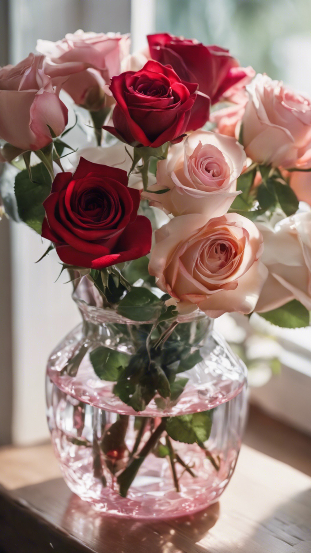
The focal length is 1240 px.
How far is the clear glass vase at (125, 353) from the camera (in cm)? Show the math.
Opposite edges: (86, 277), (86, 500)
Actual size ~ 17.5 cm
Apparent size = 500 - 277 = 223 px
Depth = focal length * actual size / apparent size = 1240 * 17.5 / 223 = 97.3 cm
